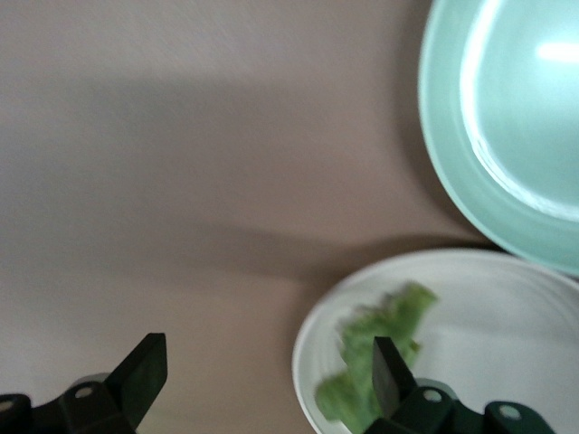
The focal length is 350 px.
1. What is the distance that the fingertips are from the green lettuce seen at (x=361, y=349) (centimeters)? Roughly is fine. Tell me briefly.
My estimate: 8 cm.
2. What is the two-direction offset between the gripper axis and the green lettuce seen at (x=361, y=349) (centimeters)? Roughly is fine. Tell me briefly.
You'd move 5 cm to the right and 2 cm down.
